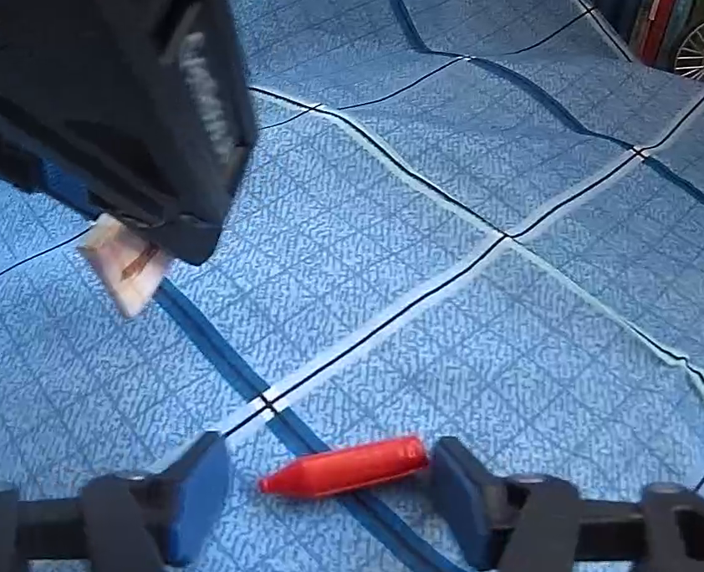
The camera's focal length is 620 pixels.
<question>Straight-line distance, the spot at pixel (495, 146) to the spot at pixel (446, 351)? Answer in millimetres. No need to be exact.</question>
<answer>approx 113 millimeters</answer>
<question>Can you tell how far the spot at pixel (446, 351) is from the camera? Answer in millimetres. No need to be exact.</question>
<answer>Around 192 millimeters.</answer>
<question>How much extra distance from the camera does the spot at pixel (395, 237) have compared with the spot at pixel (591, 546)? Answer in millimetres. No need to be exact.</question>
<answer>By about 145 millimeters.</answer>
